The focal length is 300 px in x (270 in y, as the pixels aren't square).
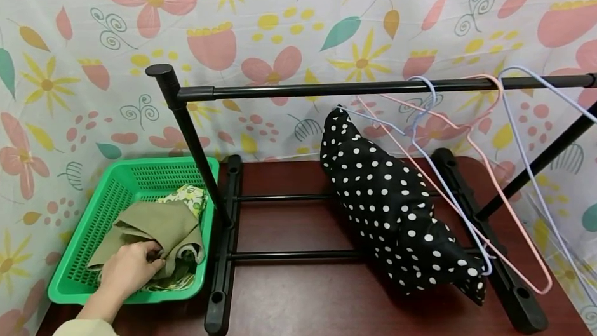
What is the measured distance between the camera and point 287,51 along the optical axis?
56.0 cm

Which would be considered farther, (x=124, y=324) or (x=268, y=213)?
(x=268, y=213)

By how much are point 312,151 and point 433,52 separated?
0.38m

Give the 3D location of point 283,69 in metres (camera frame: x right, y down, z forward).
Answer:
(-0.029, -0.216, 0.588)

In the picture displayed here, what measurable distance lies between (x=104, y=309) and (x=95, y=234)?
27.3 cm

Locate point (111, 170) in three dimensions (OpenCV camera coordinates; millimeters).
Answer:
(-449, 8, 698)

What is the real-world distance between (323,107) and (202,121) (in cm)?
28.3

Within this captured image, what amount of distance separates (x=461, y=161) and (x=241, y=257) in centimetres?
62.2

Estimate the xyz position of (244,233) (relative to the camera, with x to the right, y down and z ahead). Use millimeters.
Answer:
(-126, 170, 702)

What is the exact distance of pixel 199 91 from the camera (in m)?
0.36

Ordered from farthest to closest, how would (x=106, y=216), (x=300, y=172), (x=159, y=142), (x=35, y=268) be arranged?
(x=300, y=172) > (x=159, y=142) > (x=106, y=216) > (x=35, y=268)

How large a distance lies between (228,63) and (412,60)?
34.5 cm

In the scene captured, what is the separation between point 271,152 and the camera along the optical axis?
812 millimetres

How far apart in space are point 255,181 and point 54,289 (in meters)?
0.49

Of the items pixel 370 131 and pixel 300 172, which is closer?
pixel 370 131

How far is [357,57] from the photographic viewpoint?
0.57 meters

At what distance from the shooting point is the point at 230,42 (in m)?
0.52

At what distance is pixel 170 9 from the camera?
1.575ft

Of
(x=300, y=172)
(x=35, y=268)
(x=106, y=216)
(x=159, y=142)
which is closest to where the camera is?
(x=35, y=268)

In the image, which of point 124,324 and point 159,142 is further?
point 159,142

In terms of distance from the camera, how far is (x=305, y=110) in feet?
2.27

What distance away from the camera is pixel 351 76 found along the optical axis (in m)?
0.61

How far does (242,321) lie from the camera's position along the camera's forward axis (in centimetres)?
57.6
